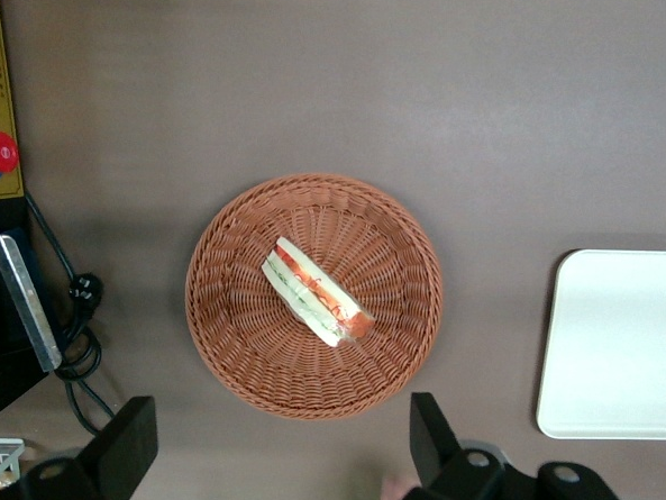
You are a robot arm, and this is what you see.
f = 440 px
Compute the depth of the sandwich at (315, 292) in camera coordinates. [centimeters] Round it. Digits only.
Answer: 48
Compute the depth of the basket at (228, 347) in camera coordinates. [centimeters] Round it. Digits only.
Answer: 54
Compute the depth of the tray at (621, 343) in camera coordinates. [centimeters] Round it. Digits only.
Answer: 56
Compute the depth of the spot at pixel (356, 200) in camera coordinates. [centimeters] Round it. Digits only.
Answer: 50
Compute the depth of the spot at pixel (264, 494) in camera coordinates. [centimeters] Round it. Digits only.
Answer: 61
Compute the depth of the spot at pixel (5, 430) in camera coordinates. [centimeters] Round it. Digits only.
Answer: 59
